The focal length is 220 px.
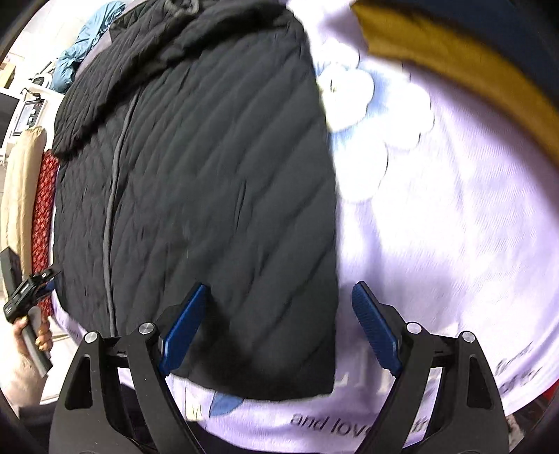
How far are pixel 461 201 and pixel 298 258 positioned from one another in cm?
11.1

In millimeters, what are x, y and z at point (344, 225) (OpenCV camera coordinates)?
(38, -1, 122)

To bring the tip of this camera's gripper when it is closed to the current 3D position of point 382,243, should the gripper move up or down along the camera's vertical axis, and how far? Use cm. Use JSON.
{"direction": "up", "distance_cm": 2.7}

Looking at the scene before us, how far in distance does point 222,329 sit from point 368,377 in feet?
0.329

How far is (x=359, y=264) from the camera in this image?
0.116 m

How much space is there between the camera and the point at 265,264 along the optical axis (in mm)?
122

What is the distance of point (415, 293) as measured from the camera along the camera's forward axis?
0.336 ft

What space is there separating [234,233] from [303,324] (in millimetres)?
68

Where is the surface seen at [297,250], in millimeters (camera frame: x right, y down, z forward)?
(10, 14, 121)

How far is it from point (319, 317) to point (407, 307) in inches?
2.12

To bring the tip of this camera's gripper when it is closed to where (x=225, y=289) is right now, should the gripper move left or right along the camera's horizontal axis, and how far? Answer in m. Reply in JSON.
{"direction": "left", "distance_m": 0.034}

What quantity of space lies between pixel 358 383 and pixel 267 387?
2.37 inches

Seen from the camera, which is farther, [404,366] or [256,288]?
[256,288]

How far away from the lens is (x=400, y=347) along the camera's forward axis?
63 mm

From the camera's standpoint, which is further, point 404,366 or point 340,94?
point 340,94

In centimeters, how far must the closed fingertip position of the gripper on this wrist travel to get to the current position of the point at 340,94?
14.3

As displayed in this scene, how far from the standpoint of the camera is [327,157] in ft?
0.416

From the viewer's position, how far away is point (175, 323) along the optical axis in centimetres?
8.0

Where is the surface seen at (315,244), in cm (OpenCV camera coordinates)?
(2.0, 1.0, 12.1)

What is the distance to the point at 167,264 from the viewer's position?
133 mm

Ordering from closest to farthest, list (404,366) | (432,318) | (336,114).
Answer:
(404,366)
(432,318)
(336,114)

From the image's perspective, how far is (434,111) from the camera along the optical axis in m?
0.106

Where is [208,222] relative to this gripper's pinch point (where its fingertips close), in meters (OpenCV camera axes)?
(-0.046, -0.039, 0.000)

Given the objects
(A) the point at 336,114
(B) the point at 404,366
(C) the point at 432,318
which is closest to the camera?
(B) the point at 404,366

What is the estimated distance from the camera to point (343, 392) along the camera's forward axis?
106mm

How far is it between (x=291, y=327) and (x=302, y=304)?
16 millimetres
